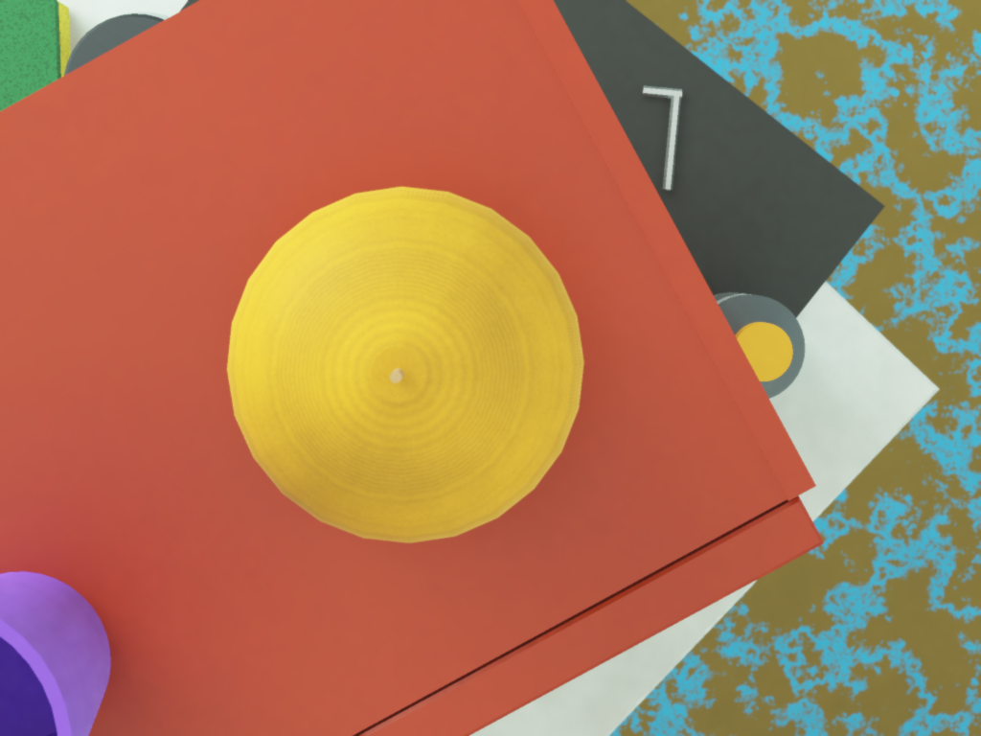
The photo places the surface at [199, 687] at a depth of 49 centimeters.
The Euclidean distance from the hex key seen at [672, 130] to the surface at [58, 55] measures 35 centimeters.
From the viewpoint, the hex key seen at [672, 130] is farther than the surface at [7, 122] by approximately 59 centimeters.
